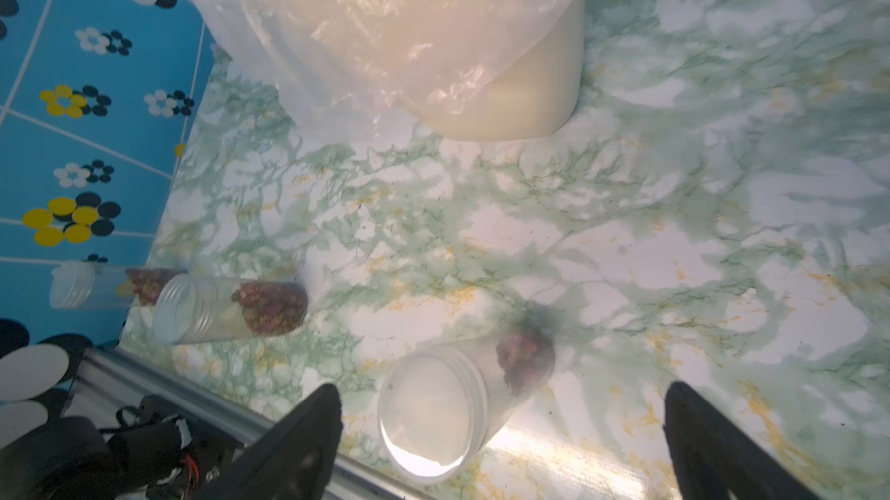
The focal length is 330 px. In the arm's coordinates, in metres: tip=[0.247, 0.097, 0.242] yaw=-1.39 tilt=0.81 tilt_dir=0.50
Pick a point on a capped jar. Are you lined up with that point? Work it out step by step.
Capped jar: at (452, 400)
Where the gripper would land, going straight down: (573, 347)
Offset right in the picture ≈ -0.042 m
Offset up in the picture ≈ -0.014 m
Picture right, in the arm's axes = (cos(yaw), sin(yaw)) = (cos(-1.39), sin(-1.39)) = (0.180, -0.984)
Picture up, in the arm's axes = (-sin(yaw), cos(yaw)) = (0.984, 0.180)
Move = offset right × picture right + offset up × picture up = -0.042 × (0.180, -0.984) + (-0.014) × (0.984, 0.180) = (-0.021, 0.039) m
Target = tip + move = (0.247, 0.097) + (-0.021, 0.039) = (0.226, 0.136) m
Length of the move = √((-0.021)² + 0.039²) = 0.044 m
Lined up (within 0.02 m)? 0.044 ≥ 0.02, so no
